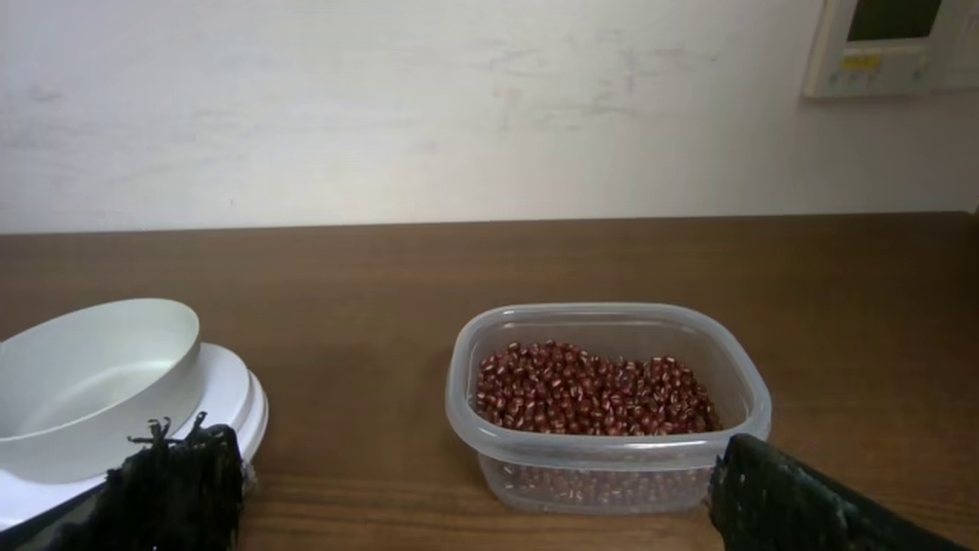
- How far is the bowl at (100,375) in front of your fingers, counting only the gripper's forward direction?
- 7.5 in
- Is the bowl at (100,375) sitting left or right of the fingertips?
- left
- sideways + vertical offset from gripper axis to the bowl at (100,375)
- left: 9.9 in, down: 4.8 in
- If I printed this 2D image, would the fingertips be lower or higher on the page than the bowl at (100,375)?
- lower
